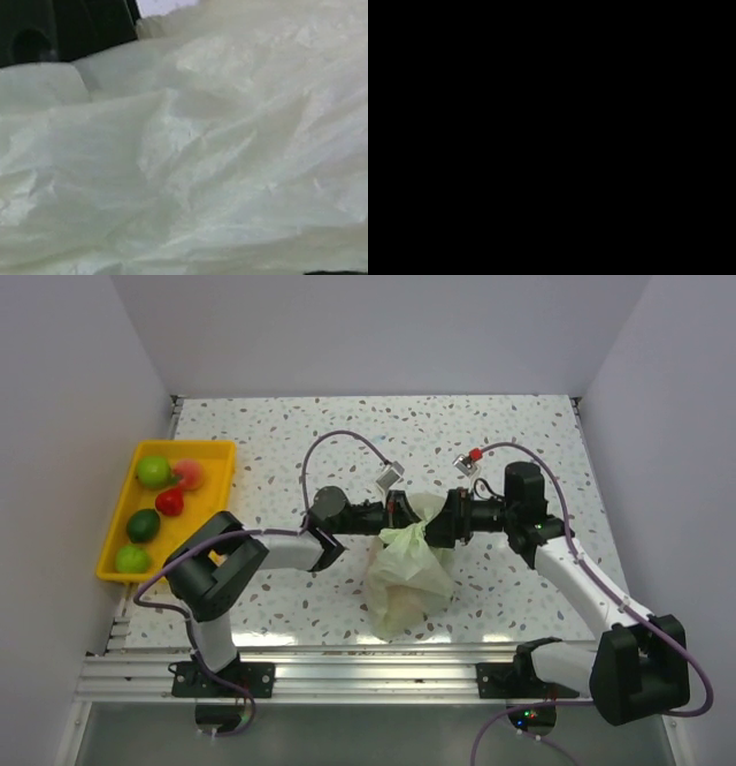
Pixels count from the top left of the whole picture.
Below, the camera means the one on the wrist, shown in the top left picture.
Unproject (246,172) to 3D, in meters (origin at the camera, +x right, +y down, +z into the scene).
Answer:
(0.010, 0.006, 0.097)

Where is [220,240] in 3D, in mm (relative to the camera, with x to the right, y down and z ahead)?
(6, 16, 91)

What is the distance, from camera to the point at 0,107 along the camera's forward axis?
96 mm

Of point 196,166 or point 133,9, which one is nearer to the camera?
point 196,166

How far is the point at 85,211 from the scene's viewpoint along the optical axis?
3.58 inches

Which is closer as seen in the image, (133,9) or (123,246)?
(123,246)

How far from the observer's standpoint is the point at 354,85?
0.338 feet

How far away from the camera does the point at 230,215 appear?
93mm

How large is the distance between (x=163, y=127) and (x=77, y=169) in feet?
0.057

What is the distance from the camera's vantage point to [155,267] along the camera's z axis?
0.090 meters

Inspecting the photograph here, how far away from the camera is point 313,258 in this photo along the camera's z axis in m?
0.093

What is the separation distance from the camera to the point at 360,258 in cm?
9.3

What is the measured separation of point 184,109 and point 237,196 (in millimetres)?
18

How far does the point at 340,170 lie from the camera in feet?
0.315
